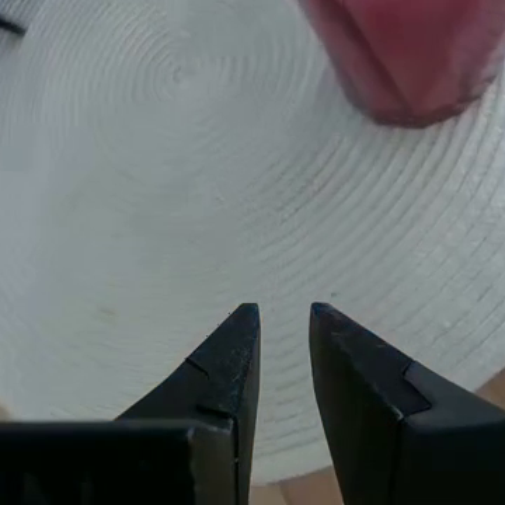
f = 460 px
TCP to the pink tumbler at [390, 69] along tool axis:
7 cm
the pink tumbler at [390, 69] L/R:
Right
